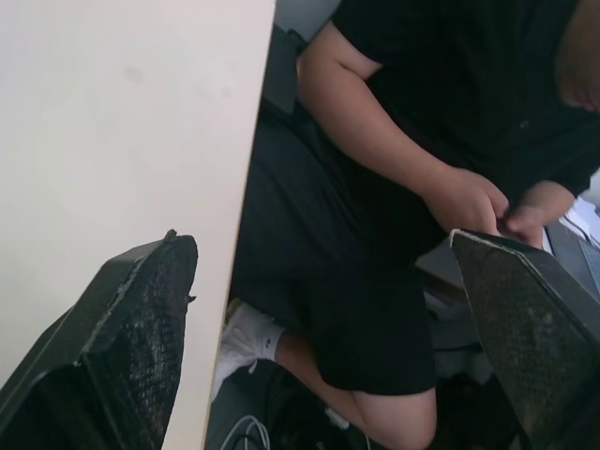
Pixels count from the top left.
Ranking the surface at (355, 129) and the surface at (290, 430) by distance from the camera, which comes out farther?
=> the surface at (290, 430)
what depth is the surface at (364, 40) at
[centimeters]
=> The depth is 52.8cm.
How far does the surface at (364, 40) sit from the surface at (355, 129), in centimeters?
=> approx 12.7cm
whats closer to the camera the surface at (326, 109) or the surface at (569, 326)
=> That's the surface at (569, 326).
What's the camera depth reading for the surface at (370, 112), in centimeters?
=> 53.5cm, roughly.
